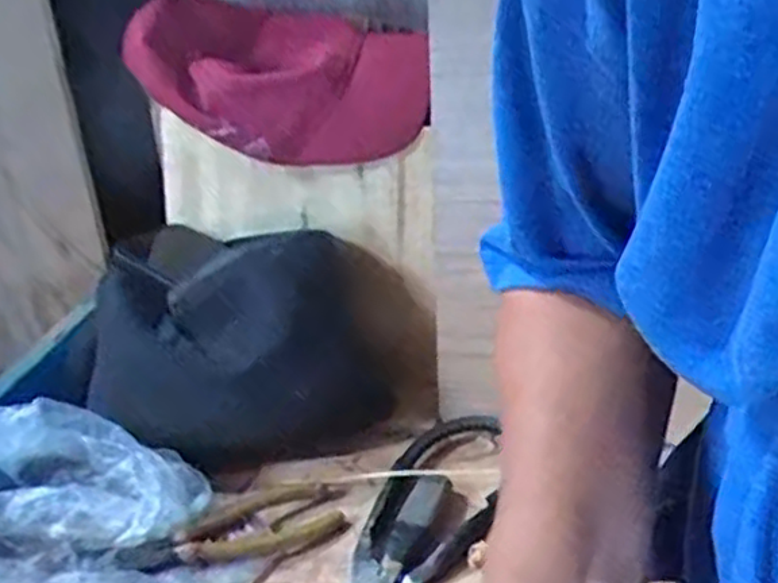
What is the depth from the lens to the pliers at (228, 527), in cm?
58.5
